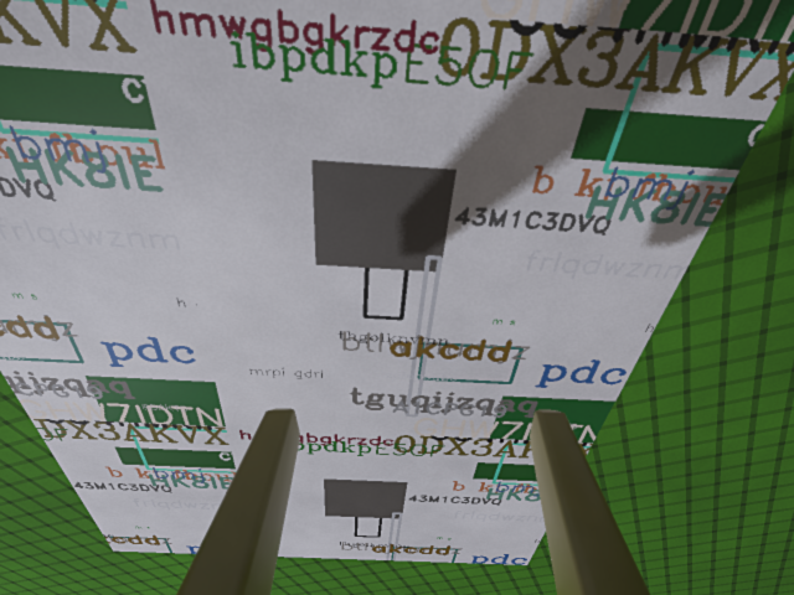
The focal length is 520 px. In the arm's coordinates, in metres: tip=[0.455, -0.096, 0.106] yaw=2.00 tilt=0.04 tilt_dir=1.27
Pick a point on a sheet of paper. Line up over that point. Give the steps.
Sheet of paper: at (354, 243)
Spot straight below the gripper: (410, 313)
Gap right in the image ≈ -0.014 m
Gap up in the image ≈ 0.026 m
Image right, in the arm's axes = (cos(yaw), sin(yaw)) = (cos(2.00), sin(2.00)) = (-0.416, 0.909)
Image up, in the arm's axes = (-sin(yaw), cos(yaw)) = (-0.909, -0.416)
Move = gap right * image right + gap up * image up = -0.014 * (-0.416, 0.909) + 0.026 * (-0.909, -0.416) = (-0.018, -0.024) m
New position = tip + move = (0.455, -0.096) + (-0.018, -0.024) = (0.437, -0.120) m
Length of the move = sqrt((-0.018)^2 + (-0.024)^2) = 0.030 m
Lined up already (within 0.02 m)? 0.030 >= 0.02, so no
